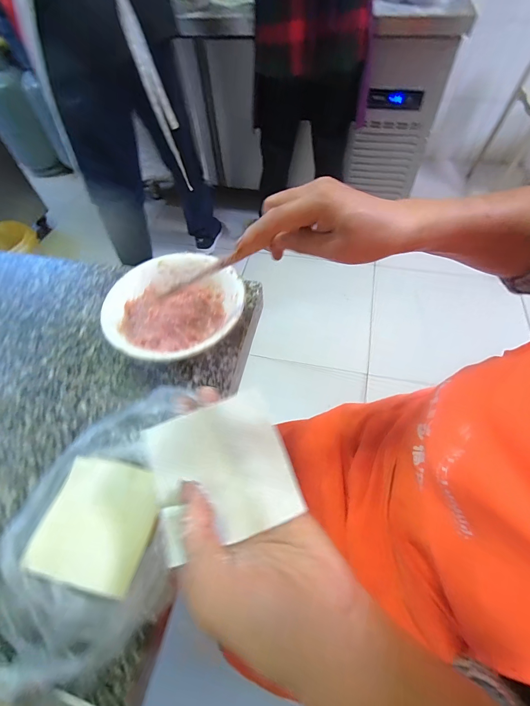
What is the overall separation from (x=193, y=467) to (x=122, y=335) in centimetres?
17.8

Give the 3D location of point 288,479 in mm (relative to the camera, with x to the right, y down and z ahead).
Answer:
(15, 77, 193)

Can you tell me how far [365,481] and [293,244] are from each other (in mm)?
334

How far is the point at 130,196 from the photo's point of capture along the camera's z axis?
1092 millimetres

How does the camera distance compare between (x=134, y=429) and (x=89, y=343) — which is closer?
(x=134, y=429)

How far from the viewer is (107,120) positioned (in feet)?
2.961

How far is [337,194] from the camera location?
0.254m

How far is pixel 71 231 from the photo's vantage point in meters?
1.823

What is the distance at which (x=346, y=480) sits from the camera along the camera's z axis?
45.5cm

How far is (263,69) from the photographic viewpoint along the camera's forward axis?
1.014 m

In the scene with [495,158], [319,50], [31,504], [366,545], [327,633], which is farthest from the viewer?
[495,158]

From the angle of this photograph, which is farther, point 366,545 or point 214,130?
point 214,130

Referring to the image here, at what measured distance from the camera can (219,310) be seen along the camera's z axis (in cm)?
36.0

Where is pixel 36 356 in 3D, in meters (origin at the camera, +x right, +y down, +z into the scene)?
(-0.265, 0.004, 0.368)

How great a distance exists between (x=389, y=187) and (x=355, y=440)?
140.9cm

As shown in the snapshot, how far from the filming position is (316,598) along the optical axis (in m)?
0.157

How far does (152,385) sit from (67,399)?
0.090 meters

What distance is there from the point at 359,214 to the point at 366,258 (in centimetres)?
3.8

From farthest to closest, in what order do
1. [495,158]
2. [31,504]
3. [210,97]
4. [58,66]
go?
[495,158] → [210,97] → [58,66] → [31,504]

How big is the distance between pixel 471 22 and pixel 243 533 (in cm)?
154.2

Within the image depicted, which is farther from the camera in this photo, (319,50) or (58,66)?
(319,50)

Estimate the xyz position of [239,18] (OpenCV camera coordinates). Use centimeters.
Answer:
(-9.2, -119.0, 113.2)

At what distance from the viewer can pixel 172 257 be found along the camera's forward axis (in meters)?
0.371
